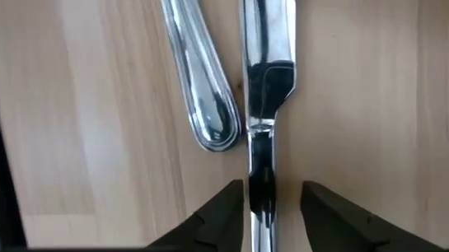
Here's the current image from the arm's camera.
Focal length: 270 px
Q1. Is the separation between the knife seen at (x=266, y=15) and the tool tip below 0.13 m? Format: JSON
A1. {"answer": true}

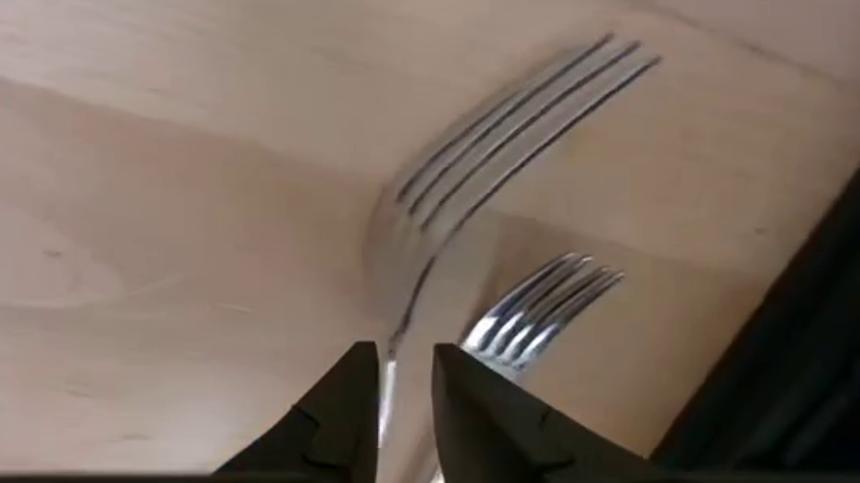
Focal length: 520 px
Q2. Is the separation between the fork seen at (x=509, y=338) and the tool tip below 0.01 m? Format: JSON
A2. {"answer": false}

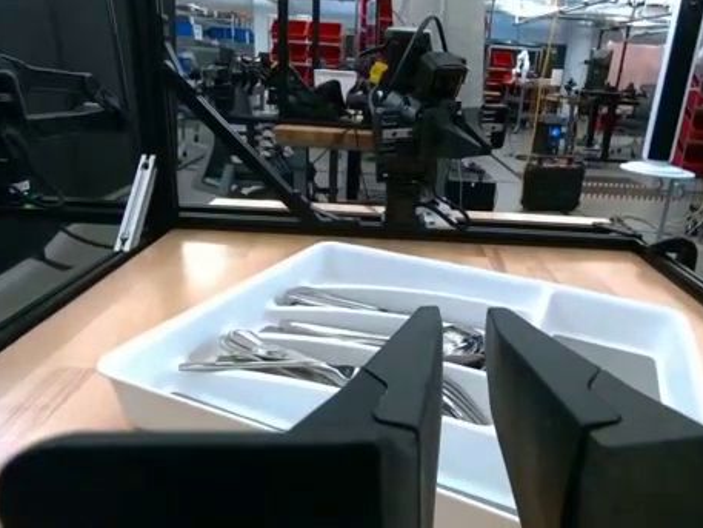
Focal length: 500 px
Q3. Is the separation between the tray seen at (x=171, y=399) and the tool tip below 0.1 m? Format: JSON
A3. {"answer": false}

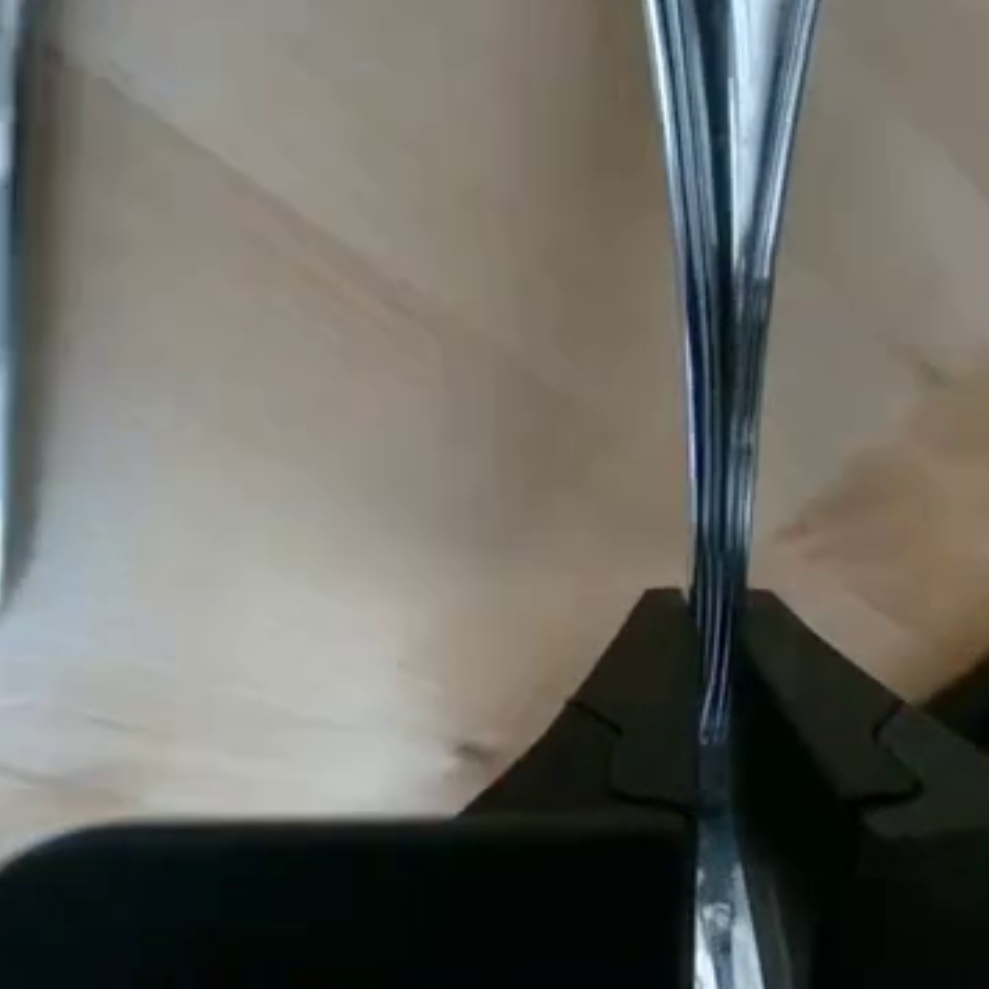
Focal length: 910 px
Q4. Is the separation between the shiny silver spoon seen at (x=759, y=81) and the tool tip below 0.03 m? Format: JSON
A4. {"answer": false}

